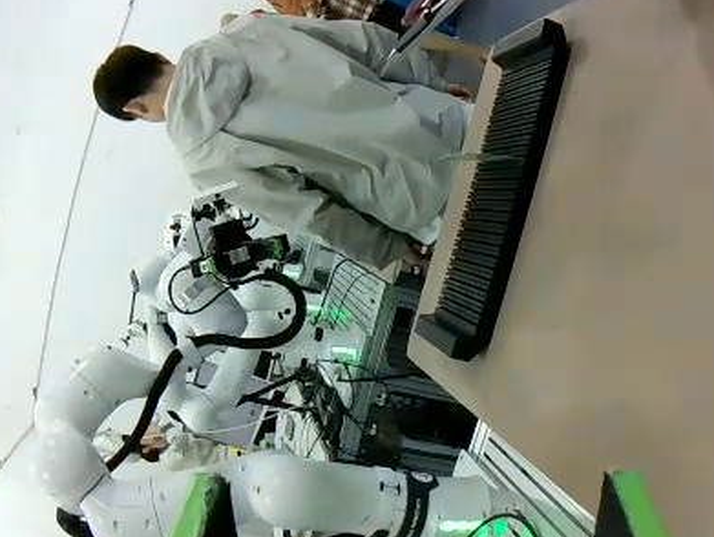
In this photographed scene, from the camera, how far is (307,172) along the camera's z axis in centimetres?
158.3

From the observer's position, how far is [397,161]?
5.099 feet

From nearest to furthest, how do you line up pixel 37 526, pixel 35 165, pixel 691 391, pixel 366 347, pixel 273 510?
pixel 691 391, pixel 273 510, pixel 366 347, pixel 37 526, pixel 35 165

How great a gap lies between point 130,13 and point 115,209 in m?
1.47

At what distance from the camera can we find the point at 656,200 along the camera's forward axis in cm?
58.8

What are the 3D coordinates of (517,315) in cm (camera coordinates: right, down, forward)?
(20.2, 5.8, 81.1)

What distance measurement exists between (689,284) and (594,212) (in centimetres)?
19.5

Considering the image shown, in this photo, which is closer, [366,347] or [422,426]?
[366,347]

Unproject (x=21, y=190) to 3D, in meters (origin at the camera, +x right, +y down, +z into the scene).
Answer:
(-2.532, -0.599, 4.504)

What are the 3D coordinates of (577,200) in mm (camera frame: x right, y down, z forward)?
(255, -81, 732)

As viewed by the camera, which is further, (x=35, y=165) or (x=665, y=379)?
(x=35, y=165)

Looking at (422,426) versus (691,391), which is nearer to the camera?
(691,391)

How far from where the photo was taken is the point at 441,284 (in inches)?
42.94

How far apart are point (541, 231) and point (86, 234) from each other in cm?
450.5

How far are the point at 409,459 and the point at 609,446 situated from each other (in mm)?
1770

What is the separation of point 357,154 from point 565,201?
0.84 meters

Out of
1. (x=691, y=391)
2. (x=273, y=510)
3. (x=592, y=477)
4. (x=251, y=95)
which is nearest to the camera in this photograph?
(x=691, y=391)

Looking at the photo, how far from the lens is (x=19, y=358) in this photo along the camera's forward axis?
15.499 ft

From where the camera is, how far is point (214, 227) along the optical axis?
1020 mm

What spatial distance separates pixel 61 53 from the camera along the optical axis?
14.435 feet

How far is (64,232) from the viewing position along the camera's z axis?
4658 mm

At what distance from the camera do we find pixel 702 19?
1.846 ft

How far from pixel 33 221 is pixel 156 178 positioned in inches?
39.74
